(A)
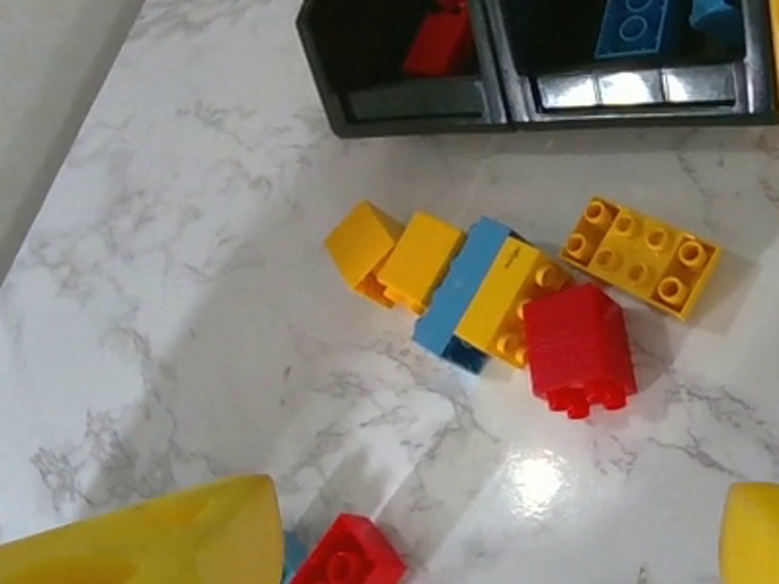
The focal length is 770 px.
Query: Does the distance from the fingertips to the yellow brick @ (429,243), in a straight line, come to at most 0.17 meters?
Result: no
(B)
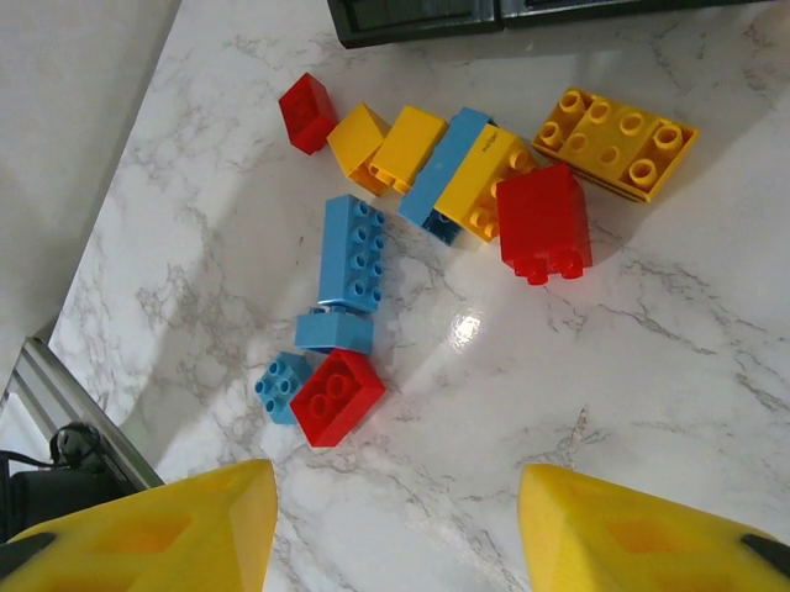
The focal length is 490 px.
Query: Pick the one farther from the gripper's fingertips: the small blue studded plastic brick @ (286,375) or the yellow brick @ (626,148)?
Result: the small blue studded plastic brick
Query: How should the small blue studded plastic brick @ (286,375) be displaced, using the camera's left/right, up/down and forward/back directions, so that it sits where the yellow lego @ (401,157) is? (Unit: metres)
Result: 0.069 meters right / 0.122 meters up / 0.030 meters back
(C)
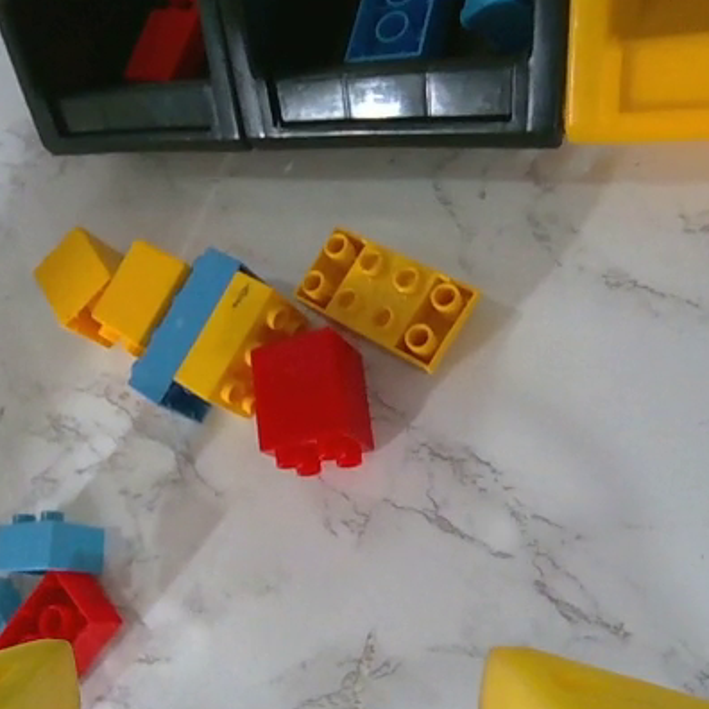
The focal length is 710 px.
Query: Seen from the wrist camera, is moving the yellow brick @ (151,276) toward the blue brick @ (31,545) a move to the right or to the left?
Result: left
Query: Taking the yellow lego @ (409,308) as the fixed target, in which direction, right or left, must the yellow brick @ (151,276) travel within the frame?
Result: right
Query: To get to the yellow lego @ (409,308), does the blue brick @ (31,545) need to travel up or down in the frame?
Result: up
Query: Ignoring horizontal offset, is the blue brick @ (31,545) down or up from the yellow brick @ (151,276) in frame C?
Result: down
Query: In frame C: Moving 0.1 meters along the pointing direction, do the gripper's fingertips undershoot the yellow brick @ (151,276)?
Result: yes
